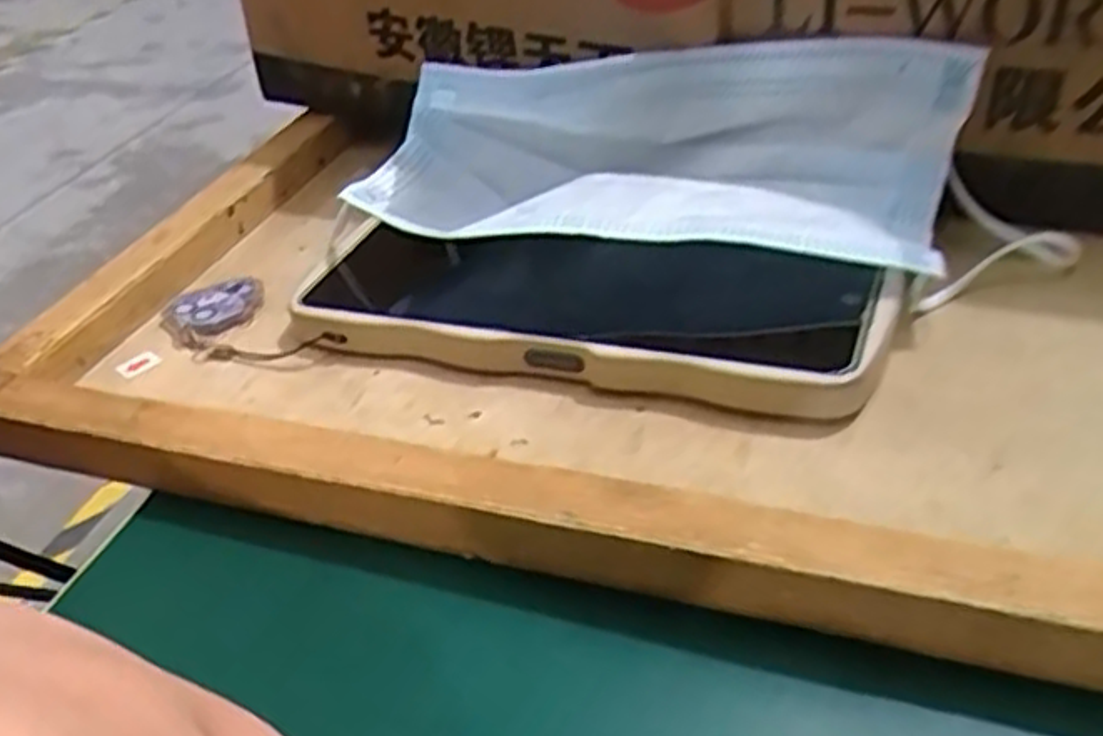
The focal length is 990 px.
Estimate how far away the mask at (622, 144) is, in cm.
29.0
